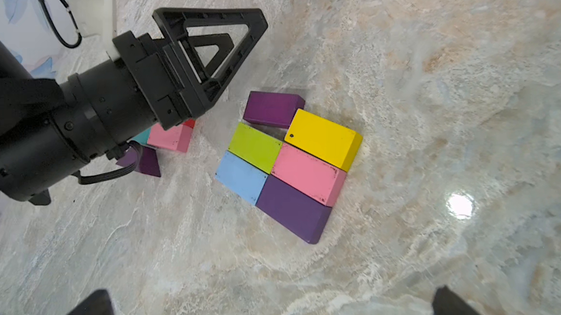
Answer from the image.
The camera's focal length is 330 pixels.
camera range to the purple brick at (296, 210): 26.4 centimeters.
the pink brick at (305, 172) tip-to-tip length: 6.2 centimeters.
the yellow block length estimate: 6.3 centimeters.
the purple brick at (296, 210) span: 6.3 centimeters.
